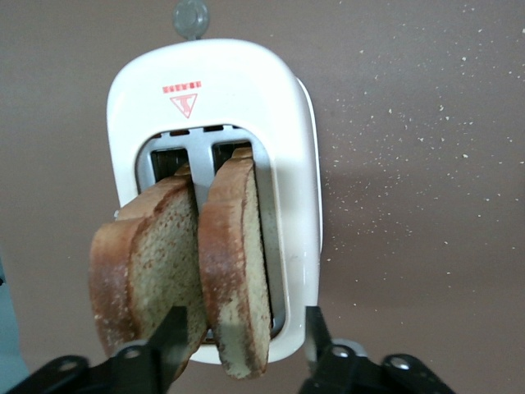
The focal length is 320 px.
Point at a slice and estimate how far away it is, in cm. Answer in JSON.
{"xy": [230, 245], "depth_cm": 13.0}
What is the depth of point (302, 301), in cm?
20.6
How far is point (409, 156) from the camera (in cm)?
32.4
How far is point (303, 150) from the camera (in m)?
0.187
